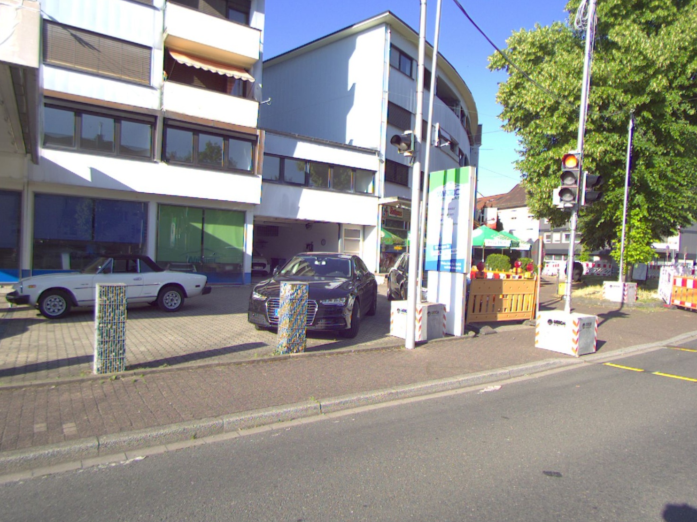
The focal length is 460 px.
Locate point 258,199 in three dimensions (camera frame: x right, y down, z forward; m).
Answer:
(-3.61, -2.37, 18.31)

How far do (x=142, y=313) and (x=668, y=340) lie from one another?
10926mm

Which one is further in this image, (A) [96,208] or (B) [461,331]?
(A) [96,208]

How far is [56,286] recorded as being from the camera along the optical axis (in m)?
9.24

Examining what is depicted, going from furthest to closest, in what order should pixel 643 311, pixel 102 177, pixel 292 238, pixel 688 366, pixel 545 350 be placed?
pixel 292 238 → pixel 102 177 → pixel 643 311 → pixel 545 350 → pixel 688 366

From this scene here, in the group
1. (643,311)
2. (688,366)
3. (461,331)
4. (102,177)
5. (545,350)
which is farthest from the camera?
(102,177)

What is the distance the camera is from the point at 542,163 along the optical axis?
56.4ft

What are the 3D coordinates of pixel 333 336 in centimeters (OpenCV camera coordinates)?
(-26, 124, 788)

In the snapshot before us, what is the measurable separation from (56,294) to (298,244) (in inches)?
643

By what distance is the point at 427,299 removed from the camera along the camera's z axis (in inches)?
339

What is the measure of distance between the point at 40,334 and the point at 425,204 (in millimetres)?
7133

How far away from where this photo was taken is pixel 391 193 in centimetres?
2111

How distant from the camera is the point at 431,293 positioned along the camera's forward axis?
9.18 m

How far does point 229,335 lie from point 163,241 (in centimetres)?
1020

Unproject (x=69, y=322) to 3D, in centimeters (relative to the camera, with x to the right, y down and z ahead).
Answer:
(-513, 108, 828)

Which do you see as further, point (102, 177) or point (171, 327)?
point (102, 177)

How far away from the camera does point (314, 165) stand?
24.2 meters

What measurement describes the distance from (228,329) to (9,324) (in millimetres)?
3819

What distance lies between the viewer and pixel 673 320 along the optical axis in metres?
12.2

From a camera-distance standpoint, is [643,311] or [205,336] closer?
[205,336]

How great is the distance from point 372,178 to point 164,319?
14338mm

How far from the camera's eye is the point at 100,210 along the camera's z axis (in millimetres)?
15137

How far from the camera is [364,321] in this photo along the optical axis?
31.4 feet
